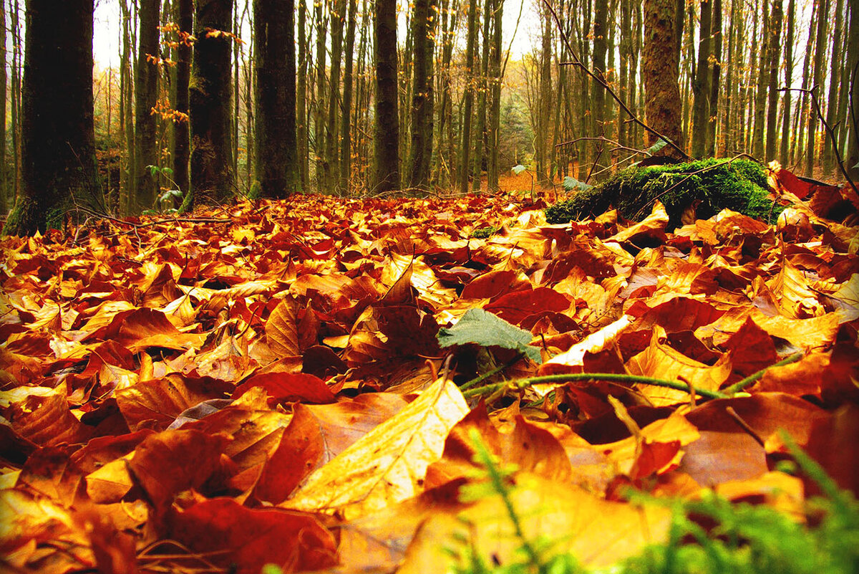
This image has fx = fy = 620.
distance camera the moss covered log
Tell me briefly. -> The moss covered log sits about 85.2 cm away.
Quick one: depth of the green leaf at (488,333)? Tell me briefly. -> Estimated at 32.3 cm.
what depth is the yellow leaf at (386,458) at
Tell me briefly. -> Somewhere near 24.6 cm.
the depth at the green stem at (597,375)? Tell me briefly. -> Its depth is about 25.8 cm.
